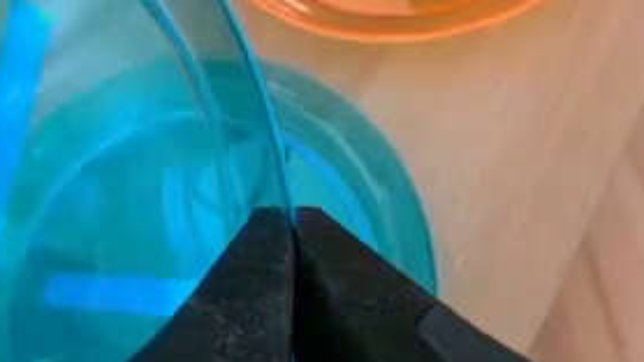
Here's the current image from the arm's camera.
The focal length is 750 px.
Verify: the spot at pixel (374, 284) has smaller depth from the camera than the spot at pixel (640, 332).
yes

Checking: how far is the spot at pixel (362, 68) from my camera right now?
It's about 25.3 centimetres away.

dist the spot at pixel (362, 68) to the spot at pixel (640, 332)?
About 18.4 centimetres.

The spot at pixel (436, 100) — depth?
Somewhere near 24.3 centimetres.

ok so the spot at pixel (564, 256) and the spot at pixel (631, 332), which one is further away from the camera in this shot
The farther one is the spot at pixel (631, 332).

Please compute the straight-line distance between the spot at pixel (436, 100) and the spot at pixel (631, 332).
Best guess: 16.7 centimetres.

